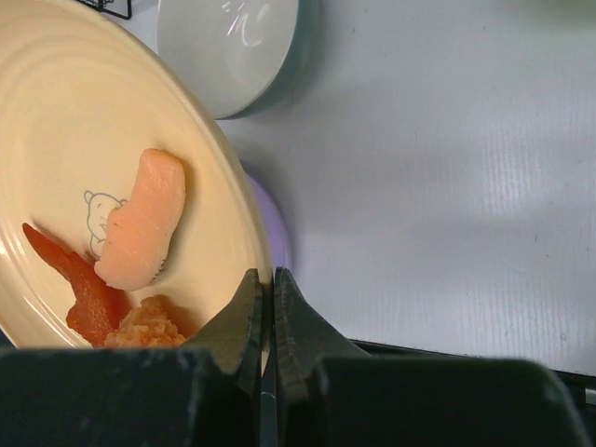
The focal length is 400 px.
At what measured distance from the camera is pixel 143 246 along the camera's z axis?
16.7cm

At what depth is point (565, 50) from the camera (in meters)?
0.257

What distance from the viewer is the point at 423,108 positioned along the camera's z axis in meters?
0.306

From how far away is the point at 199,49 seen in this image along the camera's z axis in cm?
36.2

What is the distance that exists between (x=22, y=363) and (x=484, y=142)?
303 millimetres

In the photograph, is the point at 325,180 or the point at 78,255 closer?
the point at 78,255

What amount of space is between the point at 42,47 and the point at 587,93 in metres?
0.293

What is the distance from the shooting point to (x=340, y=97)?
341 mm

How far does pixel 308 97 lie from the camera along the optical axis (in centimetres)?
35.7

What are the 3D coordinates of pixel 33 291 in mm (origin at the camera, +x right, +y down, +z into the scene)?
(-143, 36, 207)

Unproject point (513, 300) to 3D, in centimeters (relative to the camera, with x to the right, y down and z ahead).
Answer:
(14.8, 5.3, 28.5)

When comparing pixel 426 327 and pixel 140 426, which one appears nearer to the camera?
pixel 140 426

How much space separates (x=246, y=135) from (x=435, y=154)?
183 millimetres

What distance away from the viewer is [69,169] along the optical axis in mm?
171

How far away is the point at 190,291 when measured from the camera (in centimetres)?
16.9

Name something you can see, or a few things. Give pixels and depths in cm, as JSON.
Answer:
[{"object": "salmon slice", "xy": [142, 219], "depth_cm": 16.1}, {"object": "white bowl", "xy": [227, 38], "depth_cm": 37.5}, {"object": "cream plate", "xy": [17, 122], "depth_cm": 16.9}, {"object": "red strip", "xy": [88, 284], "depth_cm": 18.4}]

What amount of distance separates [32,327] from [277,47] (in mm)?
292

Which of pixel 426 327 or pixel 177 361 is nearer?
pixel 177 361
